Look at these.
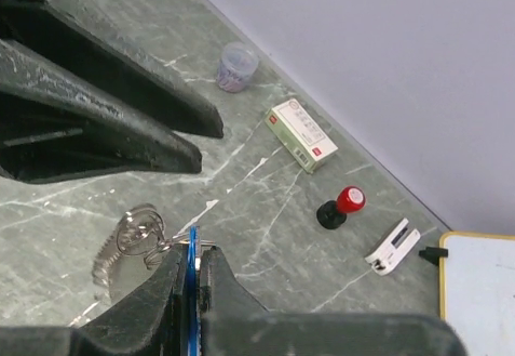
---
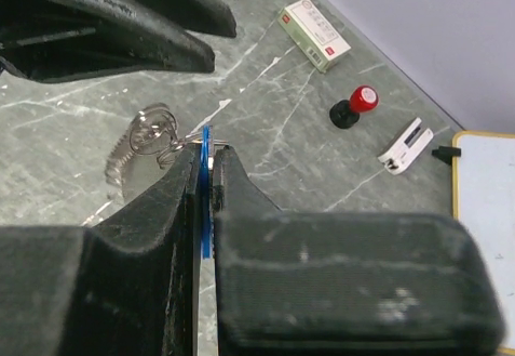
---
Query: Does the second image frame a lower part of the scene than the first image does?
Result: Yes.
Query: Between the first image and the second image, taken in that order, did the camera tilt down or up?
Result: Down.
